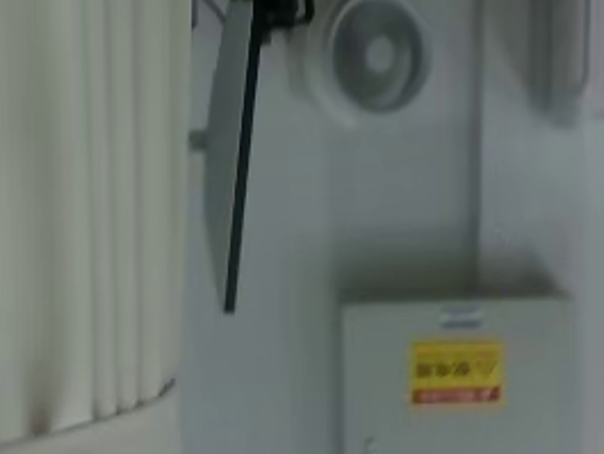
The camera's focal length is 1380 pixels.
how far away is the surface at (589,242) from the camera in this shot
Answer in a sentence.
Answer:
The surface at (589,242) sits 8 feet from the camera.
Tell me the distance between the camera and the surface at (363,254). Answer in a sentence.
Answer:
As far as I can tell, the surface at (363,254) is 8 feet from the camera.
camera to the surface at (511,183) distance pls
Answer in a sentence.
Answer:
From the lens, the surface at (511,183) is about 8 feet away.
